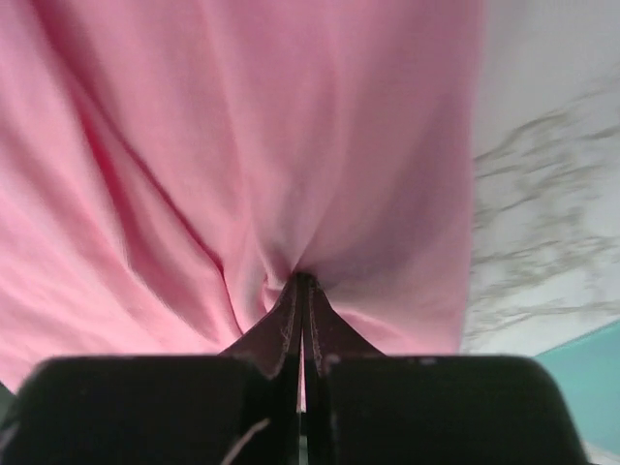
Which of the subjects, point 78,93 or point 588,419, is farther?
point 588,419

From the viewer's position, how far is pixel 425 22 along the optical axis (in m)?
0.088

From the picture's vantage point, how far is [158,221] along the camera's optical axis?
5.41 inches

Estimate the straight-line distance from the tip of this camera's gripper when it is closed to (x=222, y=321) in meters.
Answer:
0.044

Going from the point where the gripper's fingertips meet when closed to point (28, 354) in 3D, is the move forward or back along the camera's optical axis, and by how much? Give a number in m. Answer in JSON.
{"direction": "forward", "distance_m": 0.053}

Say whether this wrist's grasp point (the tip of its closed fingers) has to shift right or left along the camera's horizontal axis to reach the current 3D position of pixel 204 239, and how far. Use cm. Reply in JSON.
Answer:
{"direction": "left", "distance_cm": 3.7}

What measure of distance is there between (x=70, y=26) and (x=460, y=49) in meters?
0.099

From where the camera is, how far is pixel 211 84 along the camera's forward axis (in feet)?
0.342

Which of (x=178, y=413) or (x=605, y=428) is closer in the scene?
(x=178, y=413)

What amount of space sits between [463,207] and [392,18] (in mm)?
64

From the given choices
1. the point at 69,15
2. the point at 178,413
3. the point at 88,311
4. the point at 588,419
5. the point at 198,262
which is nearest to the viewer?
the point at 178,413

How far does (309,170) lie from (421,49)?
0.045 metres

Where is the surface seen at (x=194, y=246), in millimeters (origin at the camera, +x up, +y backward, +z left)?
(-5, -144, 43)

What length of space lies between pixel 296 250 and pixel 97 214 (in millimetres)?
72

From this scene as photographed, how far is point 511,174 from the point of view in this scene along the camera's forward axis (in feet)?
0.381

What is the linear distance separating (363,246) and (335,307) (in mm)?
31

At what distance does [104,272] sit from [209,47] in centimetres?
10.1

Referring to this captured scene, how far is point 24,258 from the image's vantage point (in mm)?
153

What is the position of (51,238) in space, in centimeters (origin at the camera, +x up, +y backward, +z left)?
(-0.2, -14.1, 9.6)

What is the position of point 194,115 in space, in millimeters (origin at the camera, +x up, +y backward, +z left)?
(34, -110, 33)

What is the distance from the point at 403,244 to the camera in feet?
0.438

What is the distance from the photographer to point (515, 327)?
6.80 inches

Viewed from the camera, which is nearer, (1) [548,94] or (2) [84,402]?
(2) [84,402]

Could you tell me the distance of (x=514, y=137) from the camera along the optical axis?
10.7 centimetres

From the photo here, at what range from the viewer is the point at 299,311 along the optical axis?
0.107 m

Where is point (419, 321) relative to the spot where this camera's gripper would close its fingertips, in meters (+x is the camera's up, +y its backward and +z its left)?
(-0.016, -0.009, -0.049)

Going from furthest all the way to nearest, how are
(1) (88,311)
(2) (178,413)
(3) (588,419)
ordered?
(3) (588,419)
(1) (88,311)
(2) (178,413)
